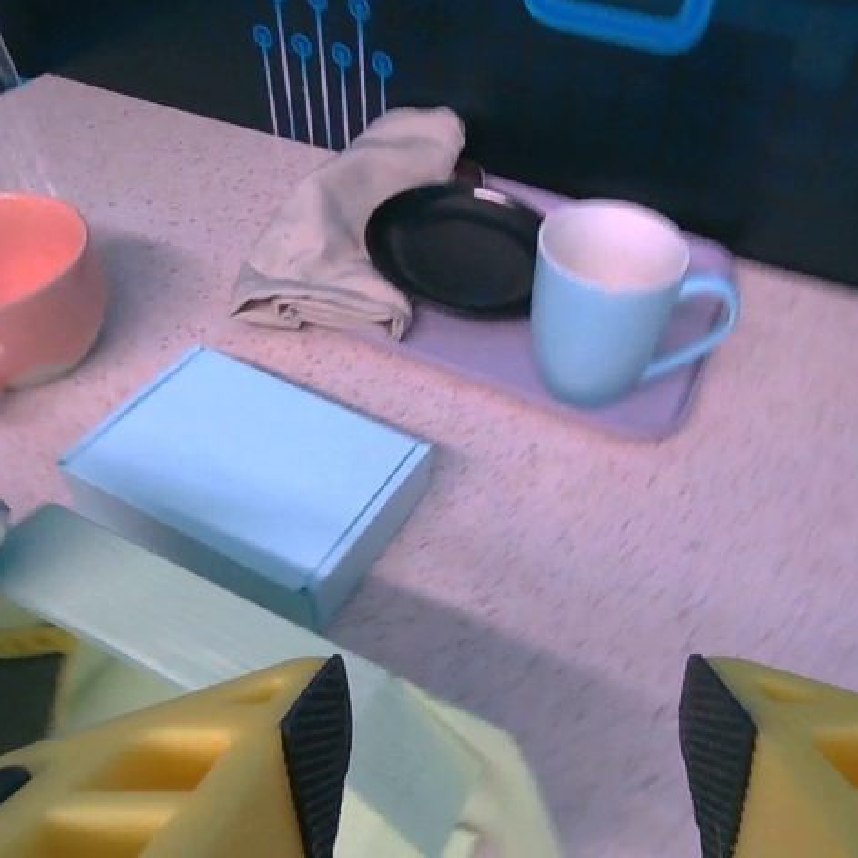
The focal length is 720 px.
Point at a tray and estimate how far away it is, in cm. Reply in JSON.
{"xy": [489, 352], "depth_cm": 47.2}
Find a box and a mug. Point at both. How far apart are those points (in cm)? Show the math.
Box: at (250, 480), depth ≈ 34.7 cm
Mug: at (598, 266), depth ≈ 42.0 cm
Gap across the image ≈ 21.5 cm
Depth gap = 42.0 − 34.7 = 7.3 cm
Total distance = √(gap across the image² + depth gap²) = √(21.5² + 7.3²) = 22.7 cm
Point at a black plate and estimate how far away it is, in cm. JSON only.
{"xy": [452, 243], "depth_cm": 52.4}
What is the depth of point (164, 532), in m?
0.332
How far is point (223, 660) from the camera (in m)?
0.223
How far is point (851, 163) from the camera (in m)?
0.500
